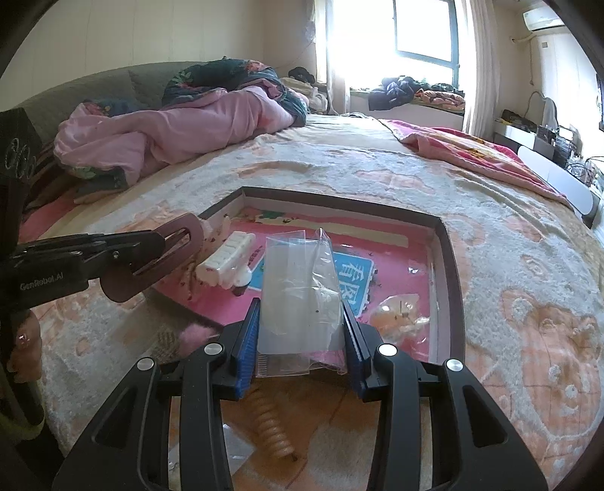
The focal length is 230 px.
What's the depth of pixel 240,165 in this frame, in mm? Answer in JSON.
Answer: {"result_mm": 567}
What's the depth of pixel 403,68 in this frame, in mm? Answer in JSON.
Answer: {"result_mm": 2106}
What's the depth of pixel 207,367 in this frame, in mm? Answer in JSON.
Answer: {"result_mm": 66}
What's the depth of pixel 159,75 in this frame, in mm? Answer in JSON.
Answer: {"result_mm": 997}
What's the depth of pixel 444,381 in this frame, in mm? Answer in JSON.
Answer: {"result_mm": 57}
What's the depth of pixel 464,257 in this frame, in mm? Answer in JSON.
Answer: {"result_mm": 254}
